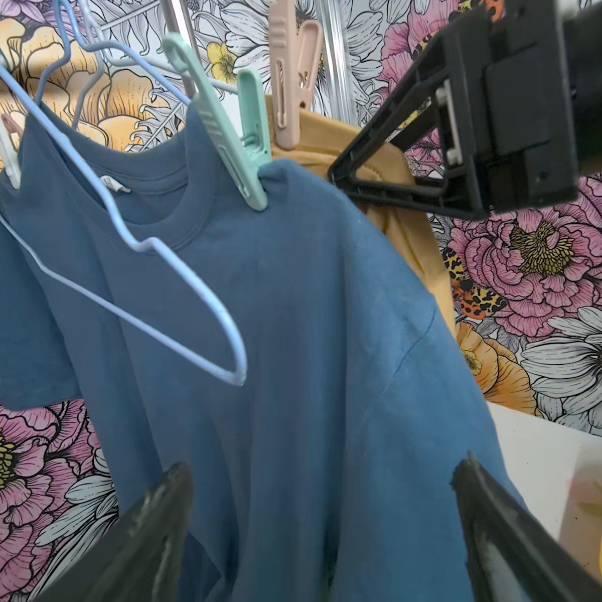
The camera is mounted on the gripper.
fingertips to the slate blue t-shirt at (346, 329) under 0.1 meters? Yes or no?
Yes.
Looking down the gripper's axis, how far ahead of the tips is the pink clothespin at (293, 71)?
The pink clothespin at (293, 71): 0.132 meters.
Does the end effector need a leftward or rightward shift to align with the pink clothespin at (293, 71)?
Left.
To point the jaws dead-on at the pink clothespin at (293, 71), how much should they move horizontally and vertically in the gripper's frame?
Move the gripper 0.017 meters to the left and 0.103 meters up.
